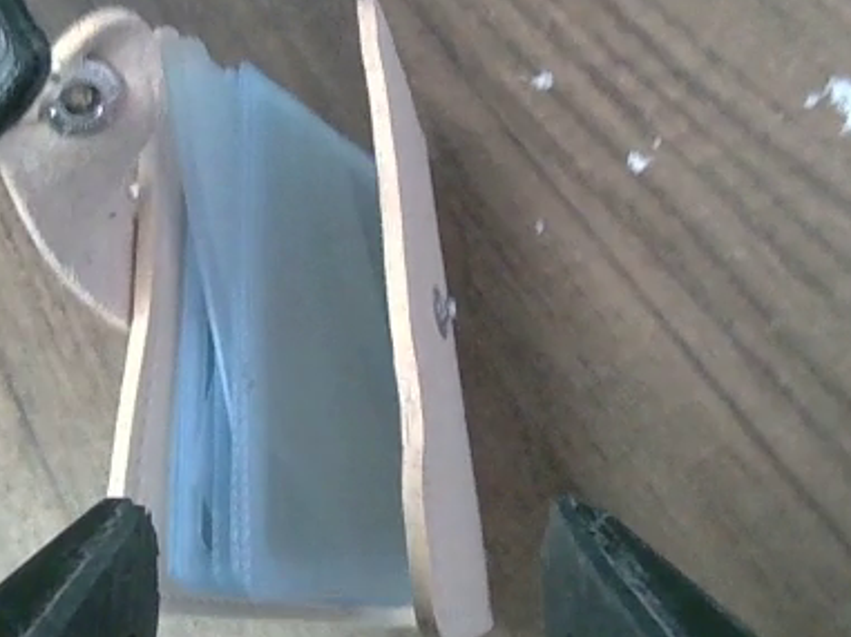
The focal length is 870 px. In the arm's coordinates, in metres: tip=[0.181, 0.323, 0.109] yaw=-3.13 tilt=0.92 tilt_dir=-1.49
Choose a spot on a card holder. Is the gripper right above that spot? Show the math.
Card holder: at (291, 439)
Going straight down, the gripper lands at: (388, 617)
Gap right in the picture ≈ -0.014 m
Gap up in the picture ≈ 0.024 m
Picture right, in the arm's axes = (cos(yaw), sin(yaw)) = (cos(-3.13), sin(-3.13)) = (-1.000, -0.012)
Picture up, in the arm's axes = (-sin(yaw), cos(yaw)) = (0.012, -1.000)
Move = gap right × picture right + gap up × picture up = -0.014 × (-1.000, -0.012) + 0.024 × (0.012, -1.000) = (0.014, -0.024) m
New position = tip + move = (0.181, 0.323) + (0.014, -0.024) = (0.195, 0.299) m
Distance to move = √(0.014² + (-0.024)²) = 0.028 m
Lined up (within 0.02 m)? 0.028 ≥ 0.02, so no
